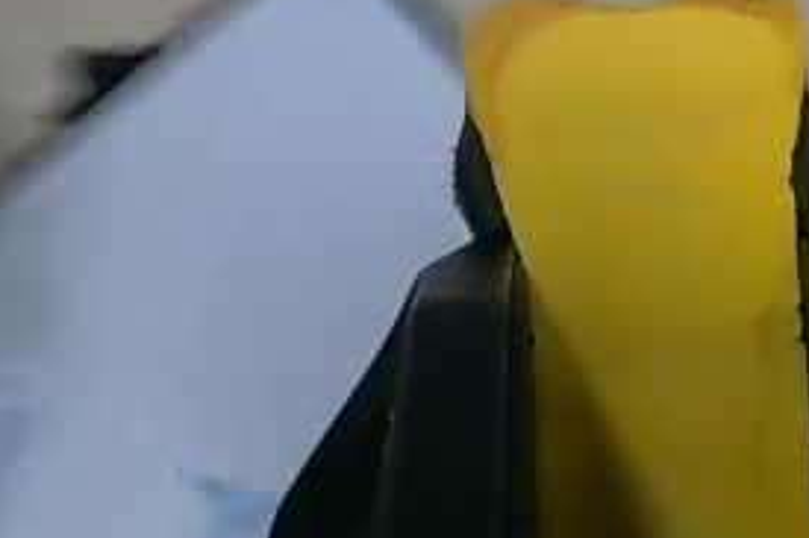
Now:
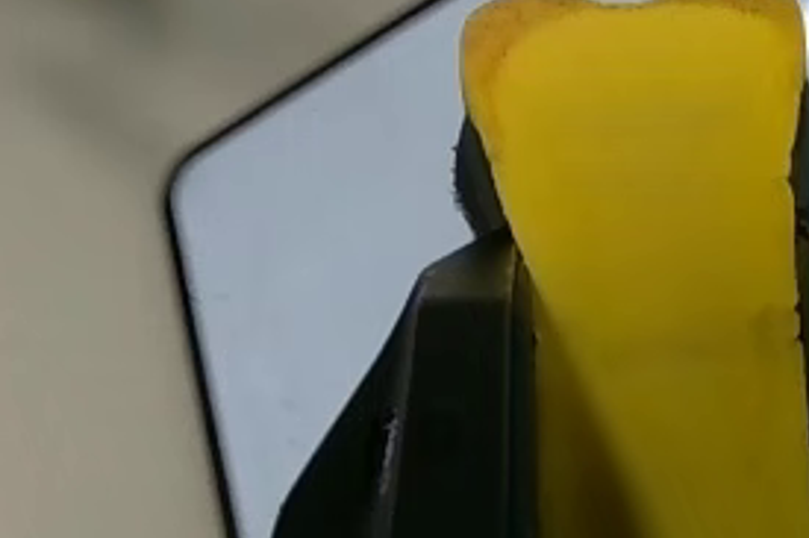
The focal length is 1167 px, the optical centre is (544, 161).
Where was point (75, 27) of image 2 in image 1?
out of view
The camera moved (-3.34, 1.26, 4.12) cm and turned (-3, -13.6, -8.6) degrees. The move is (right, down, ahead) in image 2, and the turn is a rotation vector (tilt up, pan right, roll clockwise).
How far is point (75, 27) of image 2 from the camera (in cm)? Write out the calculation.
In image 1: out of view, so can't triangulate
Depth ≈ 32.6 cm
